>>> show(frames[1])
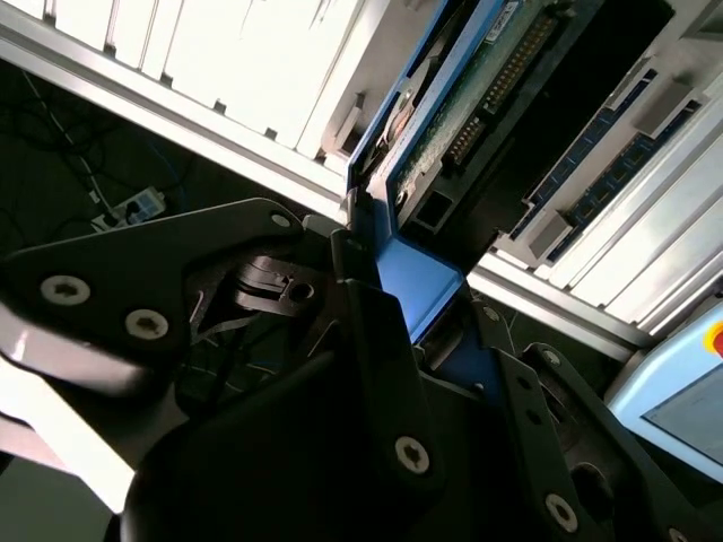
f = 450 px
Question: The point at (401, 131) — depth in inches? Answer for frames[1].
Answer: About 6.9 inches

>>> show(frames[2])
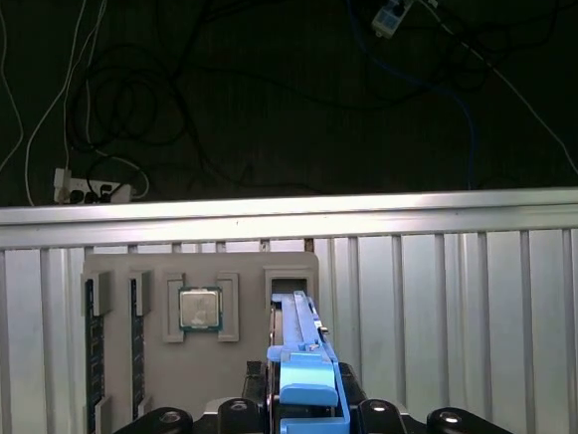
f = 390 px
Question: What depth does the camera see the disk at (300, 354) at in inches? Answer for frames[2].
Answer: About 5.8 inches

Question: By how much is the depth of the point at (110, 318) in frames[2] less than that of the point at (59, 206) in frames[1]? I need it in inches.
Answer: 36.6 inches

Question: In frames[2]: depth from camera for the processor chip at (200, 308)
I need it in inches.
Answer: About 13.1 inches

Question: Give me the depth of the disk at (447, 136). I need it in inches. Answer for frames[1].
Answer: About 4.8 inches

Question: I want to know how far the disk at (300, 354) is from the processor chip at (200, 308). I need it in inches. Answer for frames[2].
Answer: About 8.0 inches

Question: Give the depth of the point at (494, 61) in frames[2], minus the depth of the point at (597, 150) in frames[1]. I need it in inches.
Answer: 35.8 inches

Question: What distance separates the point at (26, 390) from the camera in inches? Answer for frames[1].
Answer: About 2.6 inches

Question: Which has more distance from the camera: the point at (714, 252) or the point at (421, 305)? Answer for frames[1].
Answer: The point at (714, 252)

